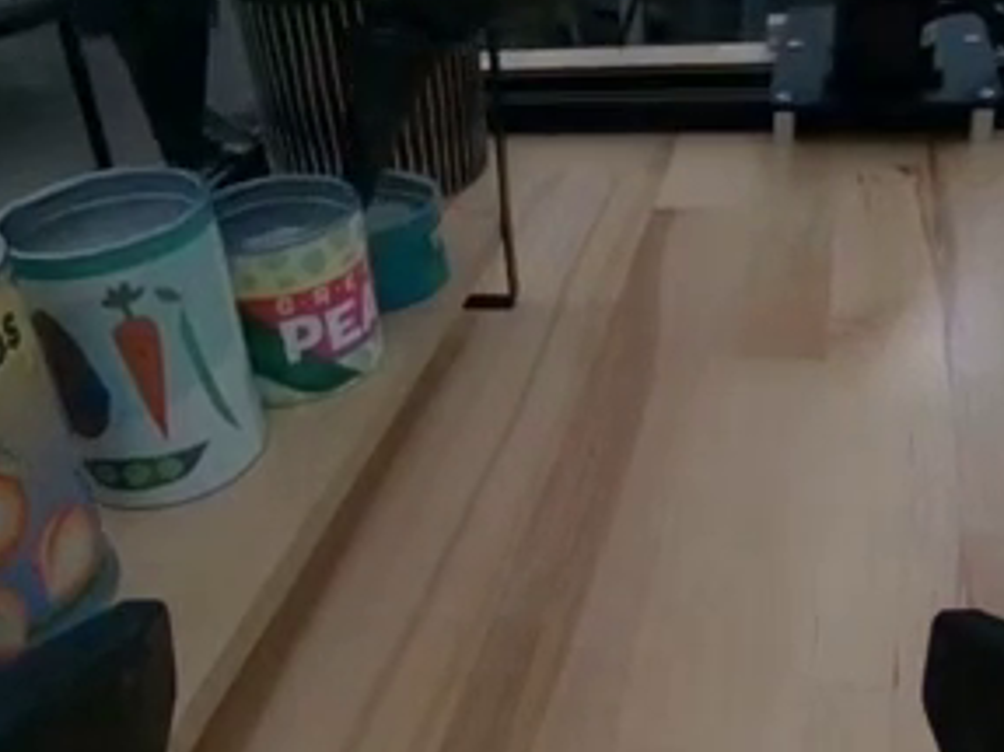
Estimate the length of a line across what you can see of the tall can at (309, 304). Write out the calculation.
True span ~ 7.6 cm
Edges: (281, 175), (329, 394)
Span in the image = sqrt((329 - 281)**2 + (394 - 175)**2) = 224 px
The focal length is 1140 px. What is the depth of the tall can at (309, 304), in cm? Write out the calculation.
Distance = focal length * true span / span in the image = 1140 * 7.6 / 224 = 38.7 cm
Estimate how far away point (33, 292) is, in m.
0.300
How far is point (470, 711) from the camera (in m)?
0.324
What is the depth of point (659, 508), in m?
0.391
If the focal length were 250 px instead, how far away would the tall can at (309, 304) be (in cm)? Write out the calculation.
Distance = focal length * true span / span in the image = 250 * 7.6 / 224 = 8.5 cm
